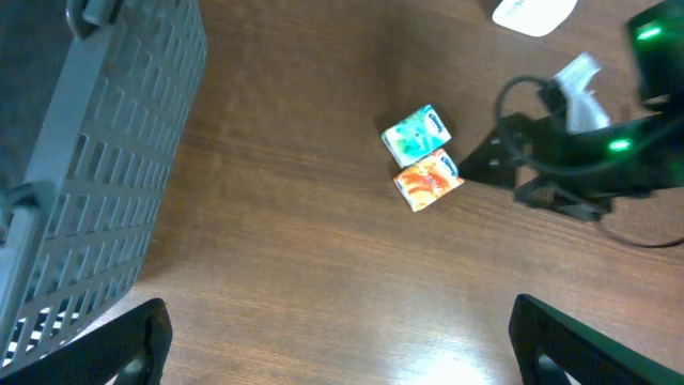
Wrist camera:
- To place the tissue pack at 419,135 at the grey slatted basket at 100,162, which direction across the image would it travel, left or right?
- left
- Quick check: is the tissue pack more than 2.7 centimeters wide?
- yes
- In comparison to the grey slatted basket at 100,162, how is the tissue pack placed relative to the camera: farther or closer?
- farther
